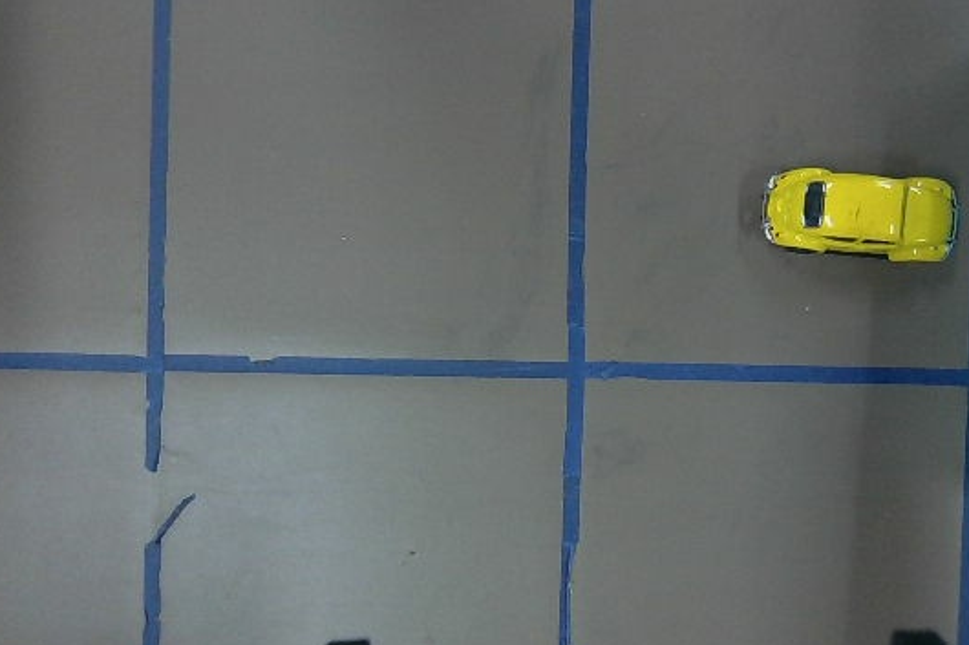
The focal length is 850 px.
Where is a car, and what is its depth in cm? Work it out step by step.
Location: (818, 211)
Endpoints: (762, 207), (957, 223)
Span in the image = sqrt((957 - 762)**2 + (223 - 207)**2) = 196 px
Actual span ~ 11.0 cm
Depth = focal length * actual span / span in the image = 850 * 11.0 / 196 = 47.7 cm
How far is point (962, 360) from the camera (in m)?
0.51
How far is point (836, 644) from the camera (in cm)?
51.0
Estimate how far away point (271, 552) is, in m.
0.50
